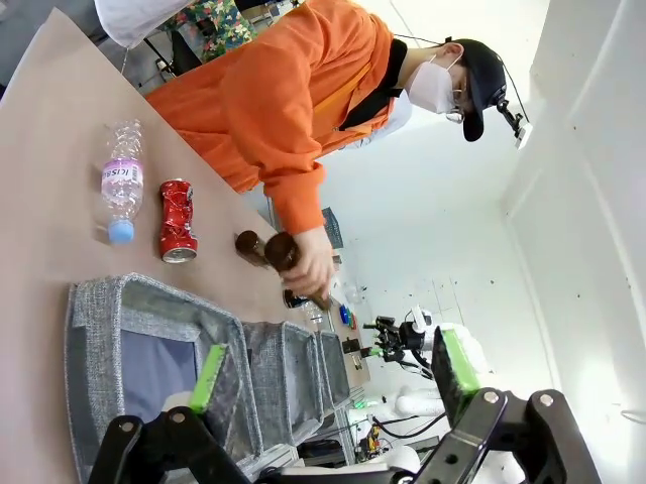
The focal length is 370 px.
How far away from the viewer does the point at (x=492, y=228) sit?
3.6 meters
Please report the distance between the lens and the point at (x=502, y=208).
3.6 meters
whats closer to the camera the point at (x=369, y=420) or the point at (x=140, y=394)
the point at (x=140, y=394)
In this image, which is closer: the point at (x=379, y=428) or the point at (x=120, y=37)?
the point at (x=120, y=37)
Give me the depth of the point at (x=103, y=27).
0.5 meters
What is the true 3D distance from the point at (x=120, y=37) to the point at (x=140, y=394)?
0.6 meters
